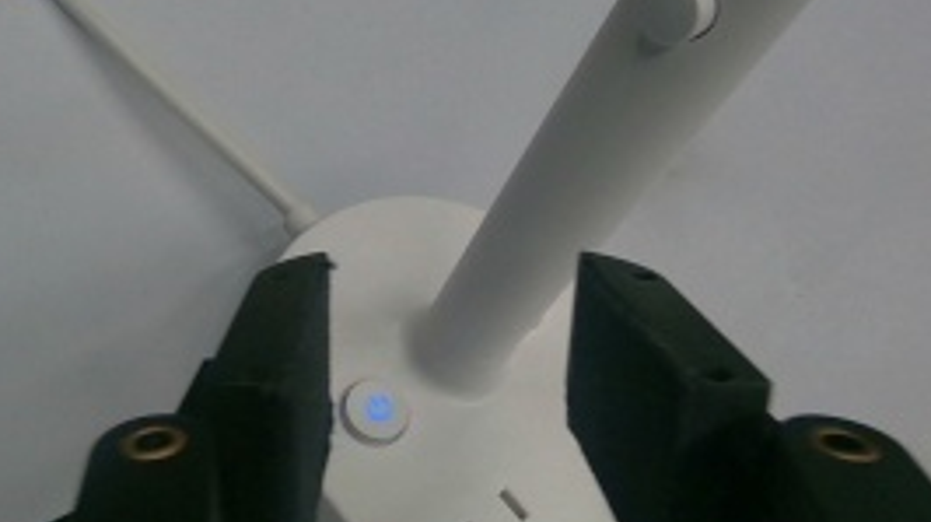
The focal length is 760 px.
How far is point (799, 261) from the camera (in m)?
0.291
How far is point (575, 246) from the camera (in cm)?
13.9
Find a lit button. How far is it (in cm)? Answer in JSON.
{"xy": [379, 411], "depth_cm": 17.4}
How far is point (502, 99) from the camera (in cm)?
29.5
